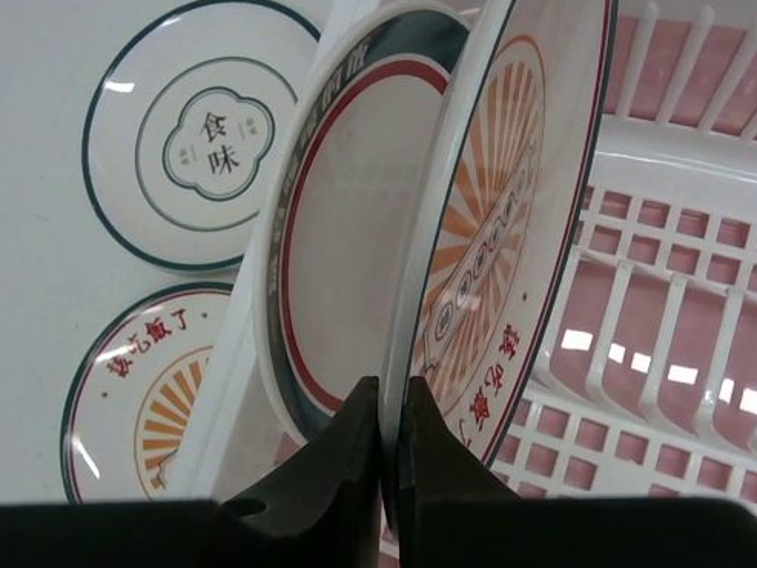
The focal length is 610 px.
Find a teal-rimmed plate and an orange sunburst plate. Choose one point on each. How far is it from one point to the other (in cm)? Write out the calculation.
Teal-rimmed plate: at (330, 231), depth ≈ 22.1 cm
Orange sunburst plate: at (515, 200), depth ≈ 18.2 cm
Gap in the image plane ≈ 6.1 cm
Depth gap = 22.1 - 18.2 = 3.9 cm
Distance = √(gap in the image plane² + depth gap²) = √(6.1² + 3.9²) = 7.2 cm
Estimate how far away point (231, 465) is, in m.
0.206
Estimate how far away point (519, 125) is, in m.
0.167
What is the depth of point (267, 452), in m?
0.227
